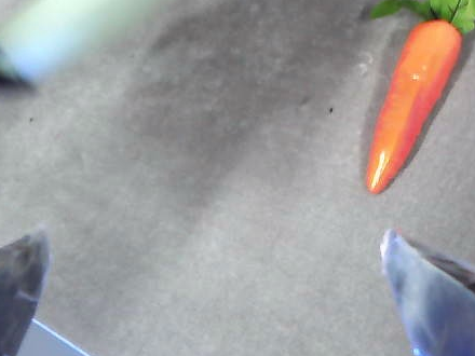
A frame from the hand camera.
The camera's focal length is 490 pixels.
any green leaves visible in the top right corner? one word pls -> Yes
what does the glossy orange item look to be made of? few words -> Shiny plastic, by the look of it
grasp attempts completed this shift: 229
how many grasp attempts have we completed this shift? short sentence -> We've completed 229 grasp attempts this shift.
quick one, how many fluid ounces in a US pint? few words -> 16 US fluid ounces
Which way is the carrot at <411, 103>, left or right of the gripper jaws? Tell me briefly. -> To reach the carrot at <411, 103>, the hand has to go right.
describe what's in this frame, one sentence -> A shiny orange carrot with a green top lies on a grey surface, with gripper fingers at the lower edges and a blurry pale green object at the top left.
